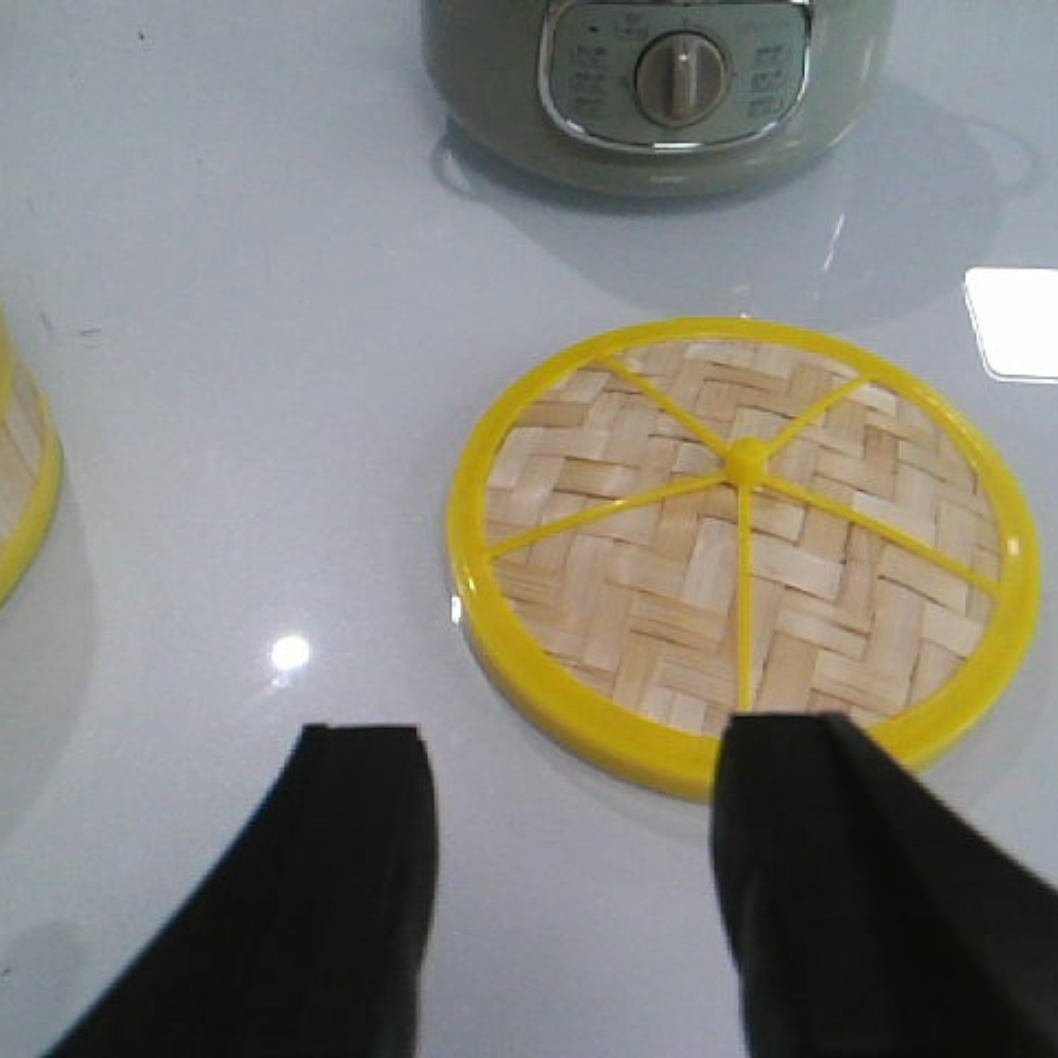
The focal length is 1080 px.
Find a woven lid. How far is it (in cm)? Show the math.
Position in the image: (715, 519)
Edges: (460, 594), (1026, 507)
Apparent size = sqrt((1026 - 460)^2 + (594 - 507)^2) = 573 px
True size ≈ 21.5 cm
Depth = focal length * true size / apparent size = 1080 * 21.5 / 573 = 40.5 cm
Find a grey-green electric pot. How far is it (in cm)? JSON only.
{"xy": [627, 98], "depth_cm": 48.2}
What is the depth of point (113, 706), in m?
0.377
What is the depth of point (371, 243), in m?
0.535
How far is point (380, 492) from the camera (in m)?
0.438
